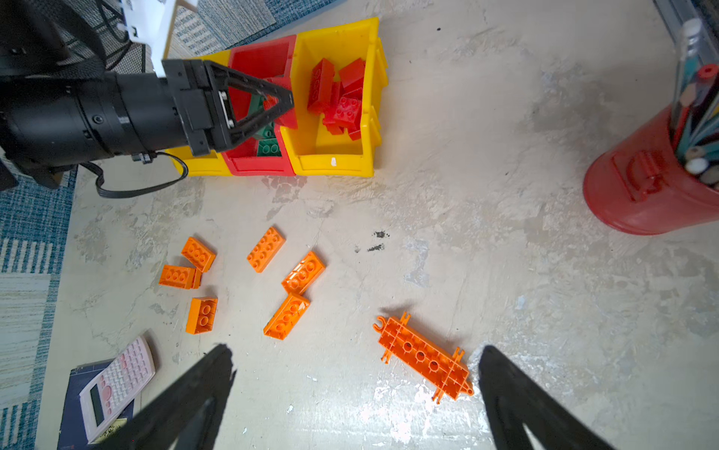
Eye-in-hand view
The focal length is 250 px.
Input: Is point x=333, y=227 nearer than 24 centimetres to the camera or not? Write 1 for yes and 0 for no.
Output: 0
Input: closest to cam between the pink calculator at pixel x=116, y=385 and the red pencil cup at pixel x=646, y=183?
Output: The red pencil cup.
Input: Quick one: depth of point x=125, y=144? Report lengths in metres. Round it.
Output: 0.20 metres.
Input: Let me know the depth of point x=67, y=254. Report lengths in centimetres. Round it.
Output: 58 centimetres.
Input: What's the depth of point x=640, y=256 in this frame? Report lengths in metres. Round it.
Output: 0.25 metres.
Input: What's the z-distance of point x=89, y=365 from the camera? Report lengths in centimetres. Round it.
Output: 49 centimetres.
